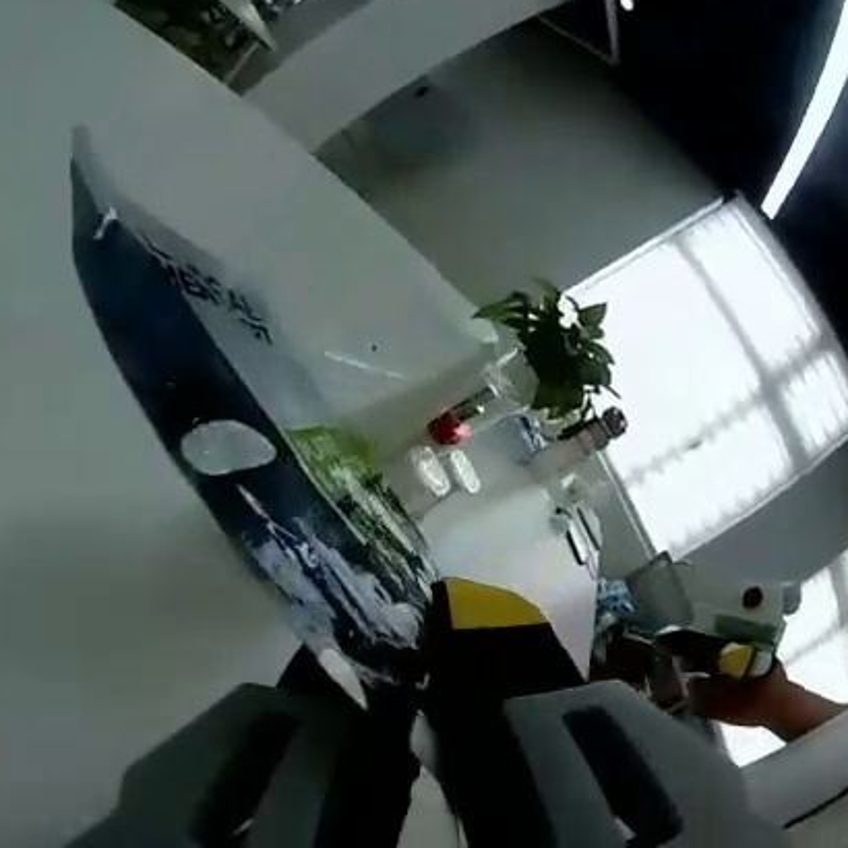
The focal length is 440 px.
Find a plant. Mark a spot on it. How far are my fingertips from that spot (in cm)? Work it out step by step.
Where the fingertips would meet: pixel (417, 547), depth ~ 12.4 cm
Plant: pixel (561, 331), depth ~ 105.8 cm
Forward = object depth - fingertip depth = 105.8 - 12.4 = 93.4 cm
Right of the fingertips ~ 34.1 cm
Down from the fingertips ~ -16.8 cm
Straight-line distance = sqrt(forward**2 + right**2 + down**2) = sqrt(93.4**2 + 34.1**2 + (-16.8)**2) = 100.8 cm
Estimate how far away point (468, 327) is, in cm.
136.2
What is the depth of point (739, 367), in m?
2.098
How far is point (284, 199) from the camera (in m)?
0.565
